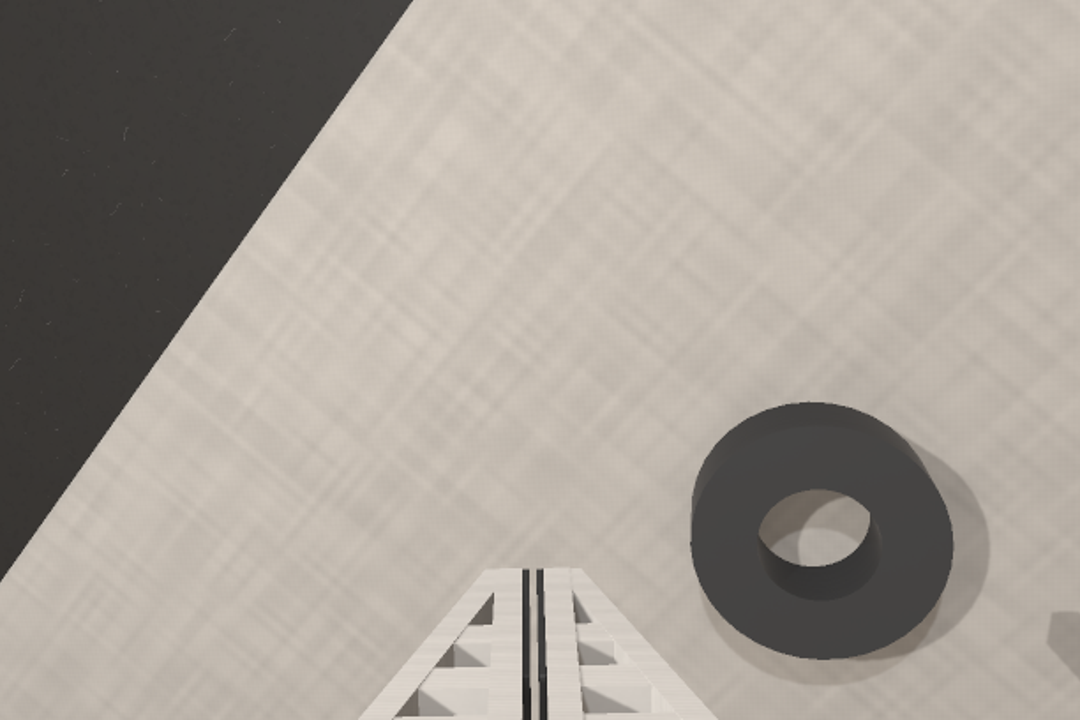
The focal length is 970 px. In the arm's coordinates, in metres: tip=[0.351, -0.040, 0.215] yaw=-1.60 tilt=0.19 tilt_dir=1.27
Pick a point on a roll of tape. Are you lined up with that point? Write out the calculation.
Roll of tape: pixel (846, 588)
Going straight down, the gripper lands at: (626, 313)
Error right in the picture ≈ 0.062 m
Error up in the picture ≈ -0.071 m
Picture right, in the arm's axes = (cos(yaw), sin(yaw)) = (cos(-1.60), sin(-1.60)) = (-0.029, -1.000)
Picture up, in the arm's axes = (-sin(yaw), cos(yaw)) = (1.000, -0.029)
Move = error right × picture right + error up × picture up = 0.062 × (-0.029, -1.000) + (-0.071) × (1.000, -0.029) = (-0.073, -0.060) m
Target = tip + move = (0.351, -0.040) + (-0.073, -0.060) = (0.278, -0.100) m
Length of the move = √((-0.073)² + (-0.060)²) = 0.094 m
Lined up (within 0.02 m)? 0.094 ≥ 0.02, so no
